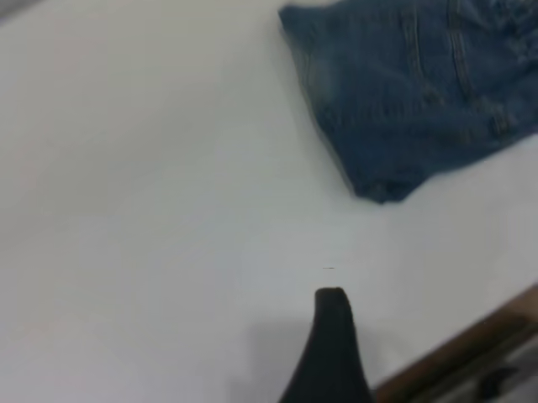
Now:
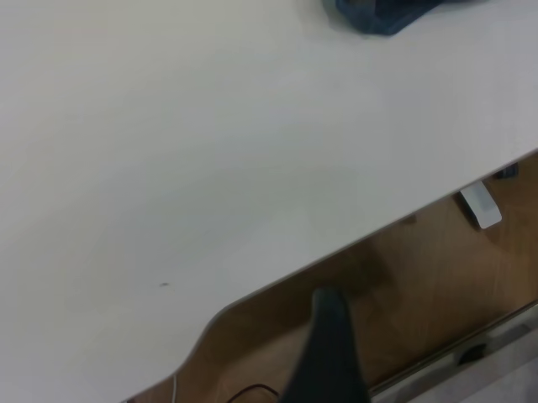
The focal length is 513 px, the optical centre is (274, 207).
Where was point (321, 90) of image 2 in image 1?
[349, 268]
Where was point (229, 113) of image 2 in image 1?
[275, 302]
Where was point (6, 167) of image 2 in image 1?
[104, 380]
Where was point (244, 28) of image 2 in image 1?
[277, 218]
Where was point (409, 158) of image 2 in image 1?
[431, 322]
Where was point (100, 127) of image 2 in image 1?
[172, 331]
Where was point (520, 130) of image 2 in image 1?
[524, 284]
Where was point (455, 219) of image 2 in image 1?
hidden
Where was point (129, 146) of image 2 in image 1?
[198, 346]
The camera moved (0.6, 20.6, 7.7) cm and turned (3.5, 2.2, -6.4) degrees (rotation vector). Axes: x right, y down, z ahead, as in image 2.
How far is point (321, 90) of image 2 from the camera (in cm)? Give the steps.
Same point in image 1: (349, 268)
Lens distortion: small
With the camera's turn undone = (349, 268) rotated by (-3.5, -2.2, 6.4) degrees = (321, 307)
Parallax in y = 307 - 90 = 217 px
Pixels from centre = 307 - 207 = 100 px
Depth = (focal length * move down - pixels from centre * move ahead) / parallax = (513 * 20.6 - 100 * 7.7) / 217 = (10567.8 - 770) / 217 = 9797.8 / 217 = 45.2 cm
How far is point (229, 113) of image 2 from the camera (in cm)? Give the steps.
Same point in image 1: (275, 302)
Lens distortion: small
With the camera's turn undone = (275, 302) rotated by (-3.5, -2.2, 6.4) degrees = (243, 333)
Parallax in y = 333 - 113 = 220 px
Pixels from centre = 333 - 207 = 126 px
Depth = (focal length * move down - pixels from centre * move ahead) / parallax = (513 * 20.6 - 126 * 7.7) / 220 = (10567.8 - 970.2) / 220 = 9597.6 / 220 = 43.6 cm
